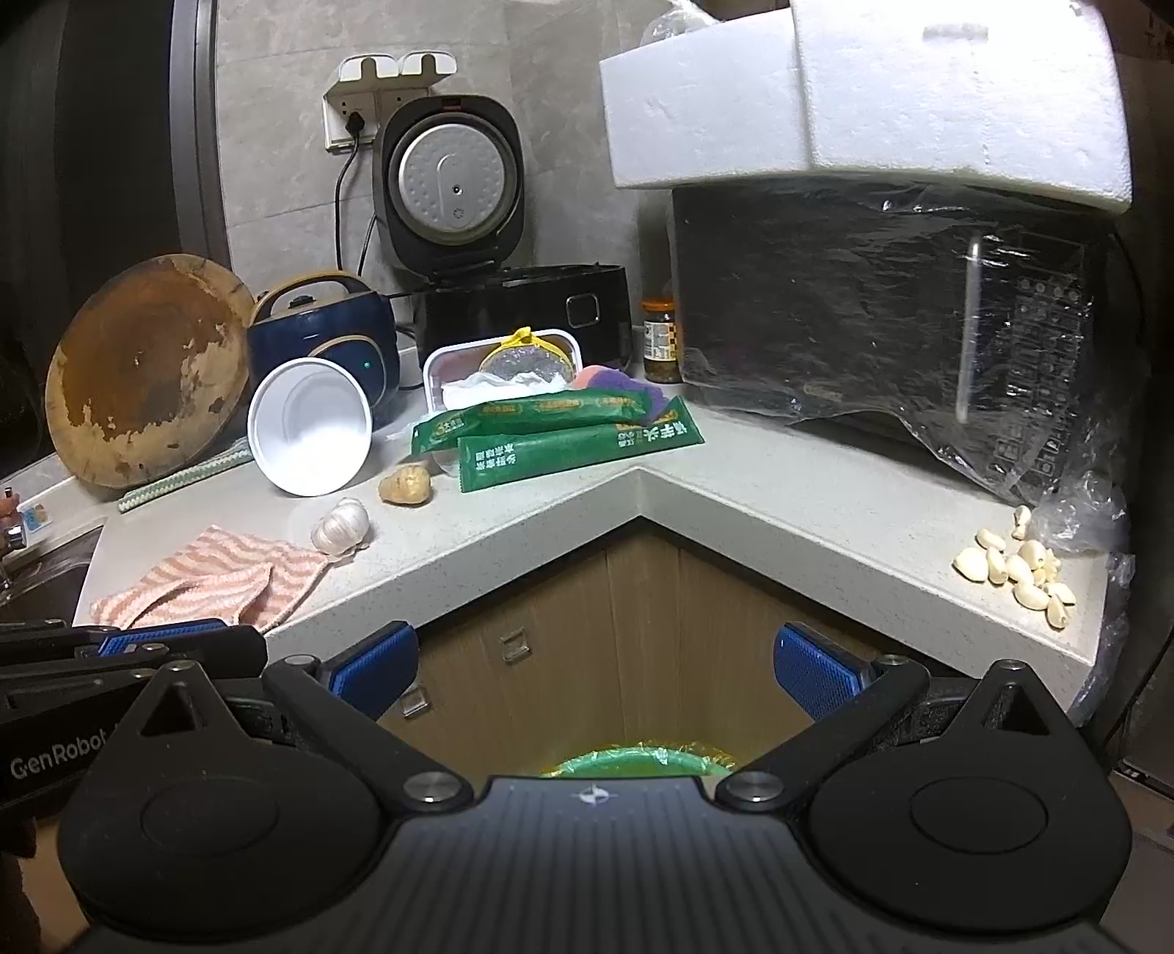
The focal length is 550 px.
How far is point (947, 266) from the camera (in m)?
0.336
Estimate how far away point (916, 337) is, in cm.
38.8
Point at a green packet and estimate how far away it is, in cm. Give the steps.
Position in the image: (495, 459)
Edge pixels: (459, 466), (691, 417)
Size in pixels = sqrt((691 - 459)^2 + (466 - 417)^2) = 237 px
Physical size ≈ 23.7 cm
Depth = focal length * physical size / size in pixels = 550 * 23.7 / 237 = 55.0 cm
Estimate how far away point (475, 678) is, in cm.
48.2
